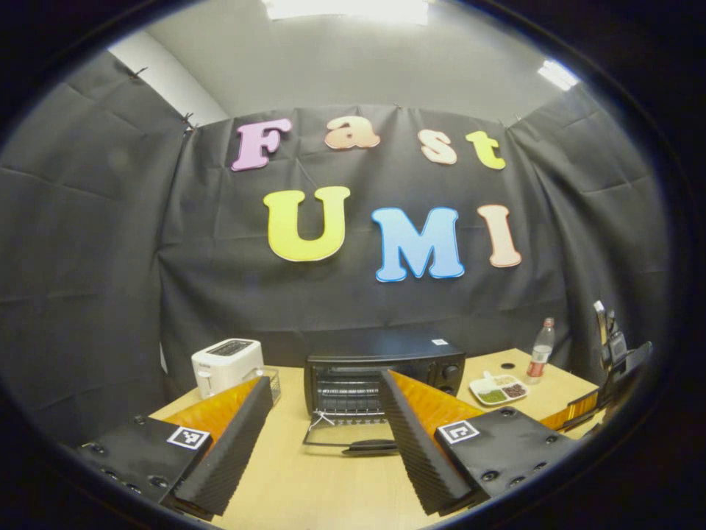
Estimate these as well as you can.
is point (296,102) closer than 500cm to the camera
yes
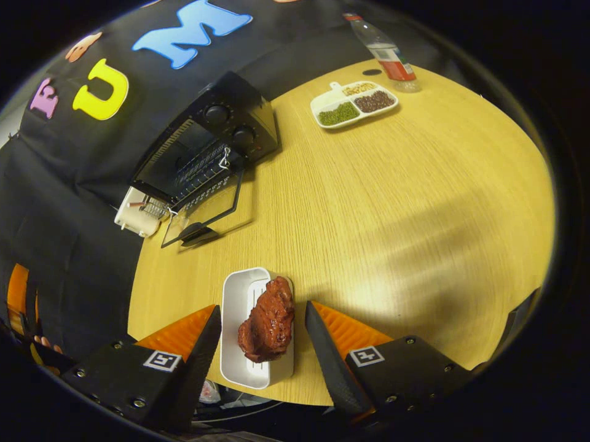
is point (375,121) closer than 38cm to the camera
yes
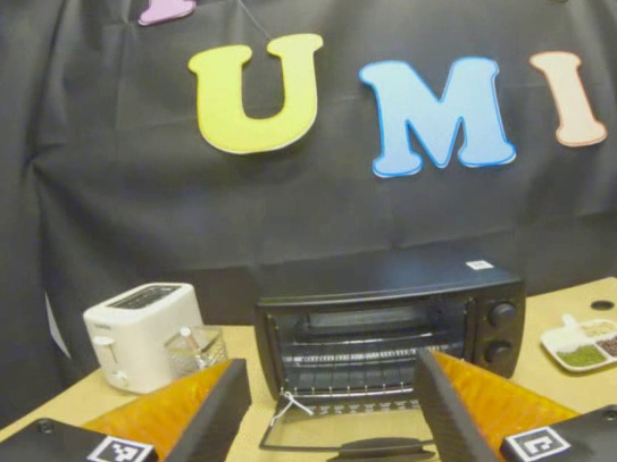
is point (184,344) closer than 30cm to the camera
no
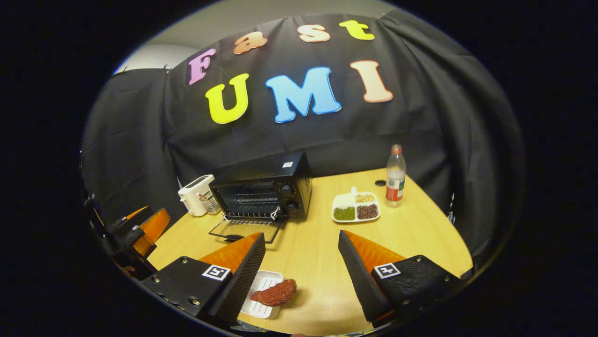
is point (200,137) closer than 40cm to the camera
no
